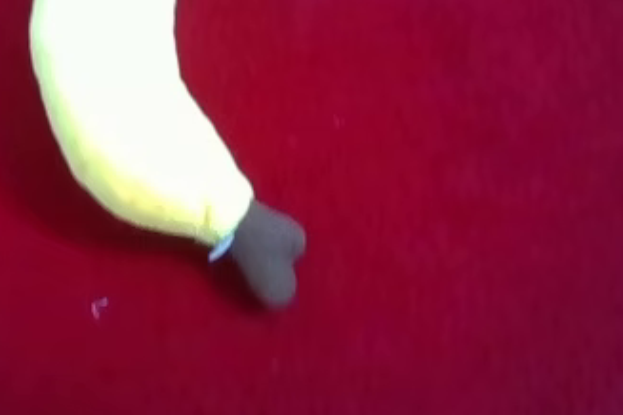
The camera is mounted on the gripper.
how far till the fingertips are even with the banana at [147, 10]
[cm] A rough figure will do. about 24 centimeters
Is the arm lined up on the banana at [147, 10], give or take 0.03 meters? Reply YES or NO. NO
